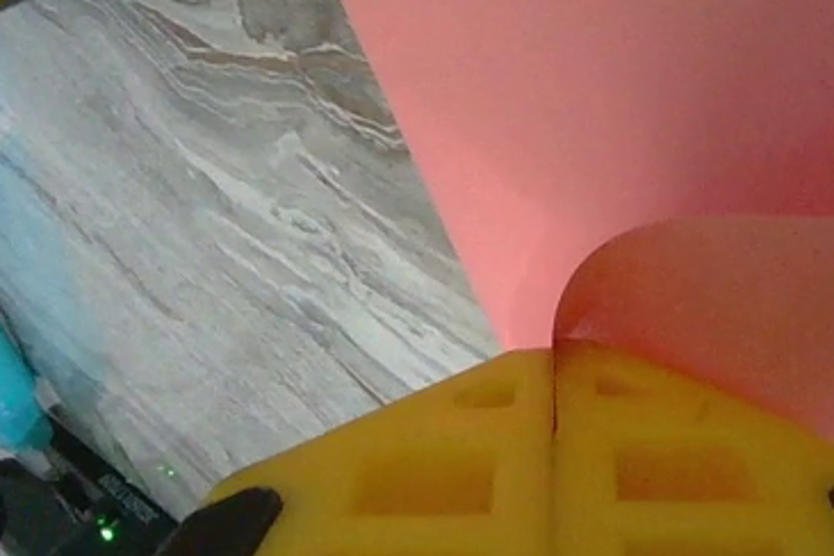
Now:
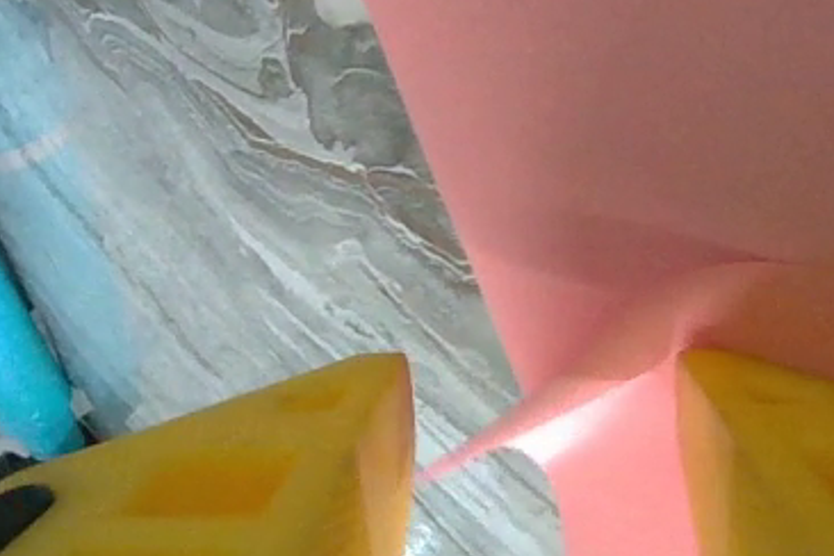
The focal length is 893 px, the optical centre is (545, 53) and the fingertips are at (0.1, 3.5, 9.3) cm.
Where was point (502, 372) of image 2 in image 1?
[437, 235]
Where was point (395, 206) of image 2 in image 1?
[325, 86]
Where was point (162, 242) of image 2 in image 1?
[114, 186]
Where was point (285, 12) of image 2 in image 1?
out of view
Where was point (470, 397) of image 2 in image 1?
[410, 270]
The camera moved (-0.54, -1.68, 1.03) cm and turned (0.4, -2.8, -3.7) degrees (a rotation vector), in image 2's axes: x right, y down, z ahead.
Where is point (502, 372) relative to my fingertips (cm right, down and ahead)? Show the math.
Same point in image 1: (437, 235)
Lens distortion: small
Without the rotation = (437, 235) rotated by (-0.4, 2.8, 3.7) degrees = (469, 235)
Parallax in y = 235 - 372 = -137 px
Pixels from centre = 235 - 53 = 182 px
Depth = (focal length * move down - pixels from centre * move ahead) / parallax = (893 * (-1.68) - 182 * 1.03) / (-137) = (-1500.24 - 187.46) / (-137) = -1687.7 / (-137) = 12.3 cm
Right of the camera = (x - centre x) * depth / focal length = (502 - 545) * 12.3 / 893 = -0.6 cm
Down from the camera = (y - centre y) * depth / focal length = (372 - 53) * 12.3 / 893 = 4.4 cm
From the fingertips = (right, down, depth) - fingertips = (-0.6, 4.4, 12.3) - (0.1, 3.5, 9.3) = (-0.7, 0.9, 3.0) cm
Between the fingers? no
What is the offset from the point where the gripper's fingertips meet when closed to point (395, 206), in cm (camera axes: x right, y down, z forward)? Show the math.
Same point in image 1: (325, 86)
Lens distortion: small
Without the rotation = (325, 86) rotated by (-0.4, 2.8, 3.7) degrees = (369, 79)
Parallax in y = 79 - 206 = -127 px
Pixels from centre = 79 - 53 = 26 px
Depth = (focal length * move down - pixels from centre * move ahead) / parallax = (893 * (-1.68) - 26 * 1.03) / (-127) = (-1500.24 - 26.78) / (-127) = -1527.02 / (-127) = 12.0 cm
Right of the camera = (x - centre x) * depth / focal length = (395 - 545) * 12.0 / 893 = -2.0 cm
Down from the camera = (y - centre y) * depth / focal length = (206 - 53) * 12.0 / 893 = 2.1 cm
From the fingertips = (right, down, depth) - fingertips = (-2.0, 2.1, 12.0) - (0.1, 3.5, 9.3) = (-2.1, -1.4, 2.7) cm
Between the fingers? no
